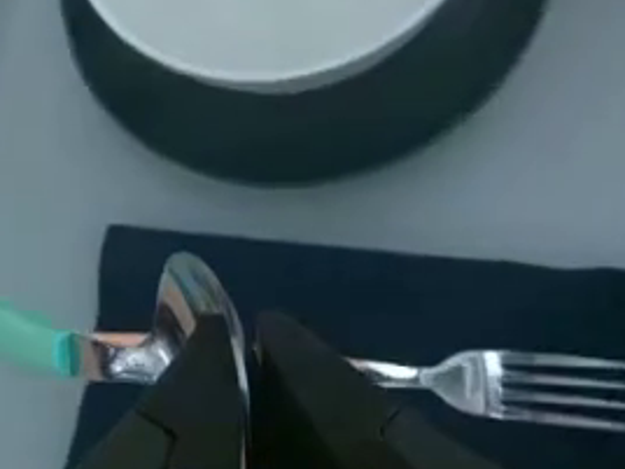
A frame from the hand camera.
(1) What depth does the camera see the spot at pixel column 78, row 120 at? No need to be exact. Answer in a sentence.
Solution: Its depth is about 13 inches.
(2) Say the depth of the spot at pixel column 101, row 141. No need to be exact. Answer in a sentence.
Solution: It's about 13 inches away.
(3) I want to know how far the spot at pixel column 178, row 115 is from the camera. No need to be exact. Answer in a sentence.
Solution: That's 12 inches.
